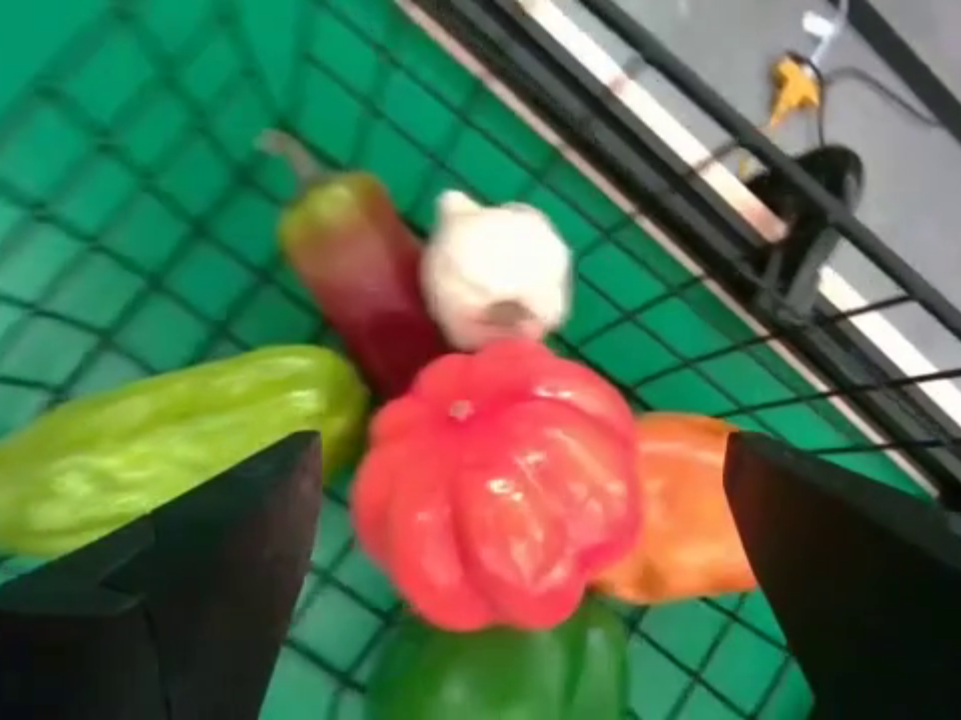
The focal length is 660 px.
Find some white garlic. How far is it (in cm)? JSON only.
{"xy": [497, 271], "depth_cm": 19.6}
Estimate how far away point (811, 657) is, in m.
0.086
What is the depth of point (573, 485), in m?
0.150
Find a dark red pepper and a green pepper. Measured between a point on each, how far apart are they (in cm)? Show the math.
Dark red pepper: at (351, 271), depth ≈ 21.1 cm
Green pepper: at (503, 671), depth ≈ 19.4 cm
Gap across the image ≈ 13.0 cm
Depth gap = 21.1 - 19.4 = 1.7 cm
Straight-line distance = √(gap across the image² + depth gap²) = √(13.0² + 1.7²) = 13.1 cm
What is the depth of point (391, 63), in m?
0.261
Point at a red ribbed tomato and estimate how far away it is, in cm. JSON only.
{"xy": [493, 481], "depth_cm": 14.6}
